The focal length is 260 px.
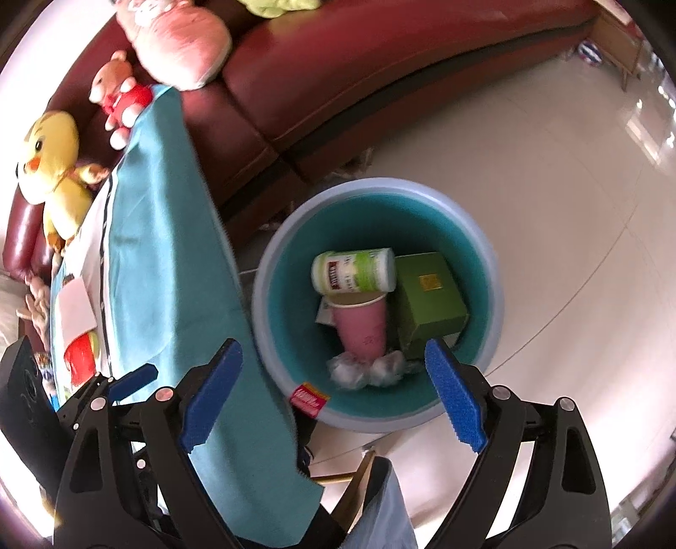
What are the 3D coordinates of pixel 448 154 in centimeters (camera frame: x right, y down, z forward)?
(33.5, -34.9, 65.9)

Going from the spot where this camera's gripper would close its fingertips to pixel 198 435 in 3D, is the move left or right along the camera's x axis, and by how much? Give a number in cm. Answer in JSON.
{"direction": "left", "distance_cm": 4.5}

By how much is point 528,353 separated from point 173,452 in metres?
0.693

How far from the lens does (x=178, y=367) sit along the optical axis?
0.192 metres

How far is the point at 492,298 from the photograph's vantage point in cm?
18.1

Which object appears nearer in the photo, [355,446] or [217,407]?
[217,407]

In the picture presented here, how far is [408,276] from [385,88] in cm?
43.8

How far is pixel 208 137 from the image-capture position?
414mm

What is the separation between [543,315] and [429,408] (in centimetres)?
54.2

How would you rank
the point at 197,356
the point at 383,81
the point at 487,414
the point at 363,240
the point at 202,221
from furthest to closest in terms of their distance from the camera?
the point at 383,81, the point at 363,240, the point at 202,221, the point at 197,356, the point at 487,414

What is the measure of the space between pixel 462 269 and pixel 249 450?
267mm

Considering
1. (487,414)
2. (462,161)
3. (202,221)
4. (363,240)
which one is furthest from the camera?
(462,161)

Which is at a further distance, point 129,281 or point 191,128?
point 191,128

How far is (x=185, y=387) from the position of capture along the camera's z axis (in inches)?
2.79

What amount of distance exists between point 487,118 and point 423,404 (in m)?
0.876

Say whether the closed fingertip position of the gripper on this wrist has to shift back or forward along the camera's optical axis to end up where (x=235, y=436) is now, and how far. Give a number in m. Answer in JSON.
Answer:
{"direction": "forward", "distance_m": 0.041}

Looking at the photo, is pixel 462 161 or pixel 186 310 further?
pixel 462 161

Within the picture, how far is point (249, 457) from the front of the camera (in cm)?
16.7

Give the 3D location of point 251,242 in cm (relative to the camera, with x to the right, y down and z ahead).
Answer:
(-25.4, -9.3, 76.2)

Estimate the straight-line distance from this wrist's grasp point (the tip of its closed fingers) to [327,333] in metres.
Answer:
0.230

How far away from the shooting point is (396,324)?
0.994ft

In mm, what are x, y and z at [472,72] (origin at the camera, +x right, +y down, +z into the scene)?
(379, -549, 474)

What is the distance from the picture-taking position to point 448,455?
1.606 feet

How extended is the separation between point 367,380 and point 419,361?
0.071m

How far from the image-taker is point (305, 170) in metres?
0.585

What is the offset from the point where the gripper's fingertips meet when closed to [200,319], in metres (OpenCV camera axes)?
(-0.120, 0.006, 0.077)

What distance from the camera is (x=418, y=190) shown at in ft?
0.716
